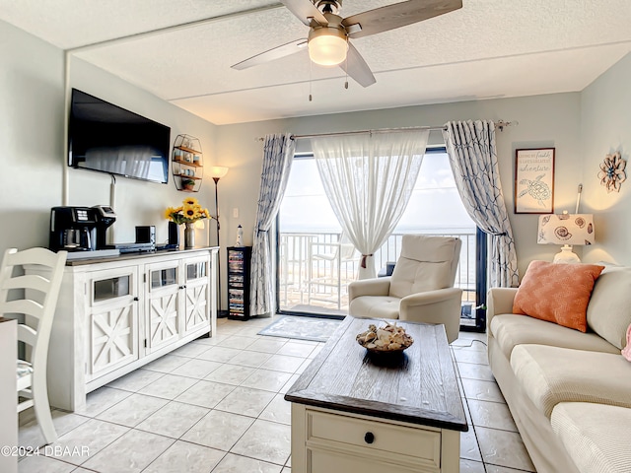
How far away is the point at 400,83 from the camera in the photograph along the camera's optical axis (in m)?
3.07

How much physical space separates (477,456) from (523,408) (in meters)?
0.33

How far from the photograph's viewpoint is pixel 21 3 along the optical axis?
1952 millimetres

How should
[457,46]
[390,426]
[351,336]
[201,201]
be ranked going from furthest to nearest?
[201,201] → [457,46] → [351,336] → [390,426]

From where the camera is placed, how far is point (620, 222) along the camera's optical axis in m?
2.62

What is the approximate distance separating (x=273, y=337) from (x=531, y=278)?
7.56 ft

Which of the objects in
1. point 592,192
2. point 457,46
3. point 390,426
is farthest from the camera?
point 592,192

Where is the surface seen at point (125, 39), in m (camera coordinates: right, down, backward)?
(-1.31, -1.36, -2.33)

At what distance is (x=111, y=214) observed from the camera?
2.48 meters

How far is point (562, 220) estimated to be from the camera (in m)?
2.84

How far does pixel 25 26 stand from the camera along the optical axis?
217 centimetres

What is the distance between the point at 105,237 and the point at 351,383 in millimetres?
2231

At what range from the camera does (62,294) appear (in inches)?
80.6

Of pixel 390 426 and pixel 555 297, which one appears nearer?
pixel 390 426

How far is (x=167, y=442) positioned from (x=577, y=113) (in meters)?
4.24

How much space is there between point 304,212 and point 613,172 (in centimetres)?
335

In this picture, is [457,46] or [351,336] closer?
[351,336]

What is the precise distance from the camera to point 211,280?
339 cm

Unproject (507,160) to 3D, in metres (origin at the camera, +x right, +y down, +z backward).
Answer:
(1.94, -0.77, -3.41)

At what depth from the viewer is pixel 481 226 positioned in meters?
3.41

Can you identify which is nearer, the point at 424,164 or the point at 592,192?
the point at 592,192

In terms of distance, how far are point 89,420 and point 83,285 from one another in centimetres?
78

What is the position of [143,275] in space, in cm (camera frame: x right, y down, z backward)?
(-130, 29, -254)
